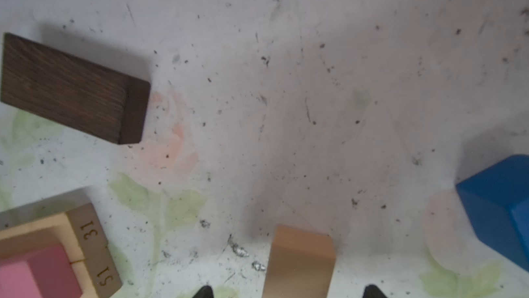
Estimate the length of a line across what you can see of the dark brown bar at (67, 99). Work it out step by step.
True size ~ 2.9 cm
Edges: (59, 123), (82, 59)
Apparent size = sqrt((82 - 59)**2 + (123 - 59)**2) = 68 px
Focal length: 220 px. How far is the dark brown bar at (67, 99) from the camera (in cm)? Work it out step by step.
Distance = focal length * true size / apparent size = 220 * 2.9 / 68 = 9.4 cm
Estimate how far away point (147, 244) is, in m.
0.125
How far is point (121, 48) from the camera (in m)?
0.107
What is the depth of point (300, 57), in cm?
10.2
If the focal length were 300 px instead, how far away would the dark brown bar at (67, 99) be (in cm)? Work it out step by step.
Distance = focal length * true size / apparent size = 300 * 2.9 / 68 = 12.8 cm
